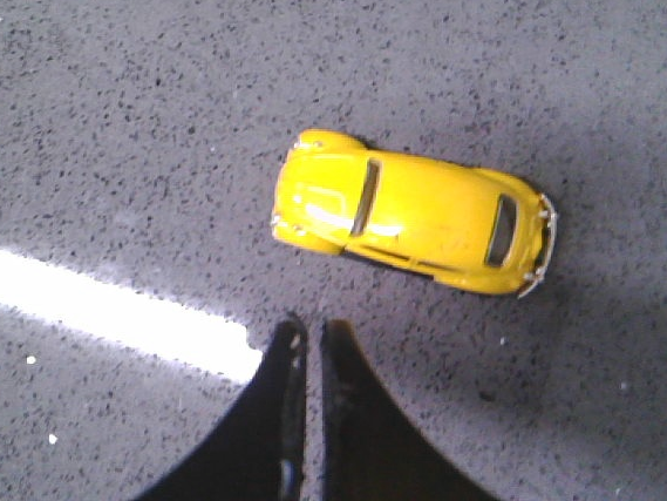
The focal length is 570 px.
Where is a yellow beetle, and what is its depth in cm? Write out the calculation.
Location: (463, 225)
Endpoints: (278, 181), (552, 247)
Size in pixels = √((552 - 278)² + (247 - 181)²) = 282 px
Actual size ≈ 10.9 cm
Depth = focal length · actual size / size in pixels = 570 · 10.9 / 282 = 22.0 cm
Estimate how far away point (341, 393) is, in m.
0.086
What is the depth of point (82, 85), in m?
0.261
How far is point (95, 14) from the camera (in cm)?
26.5
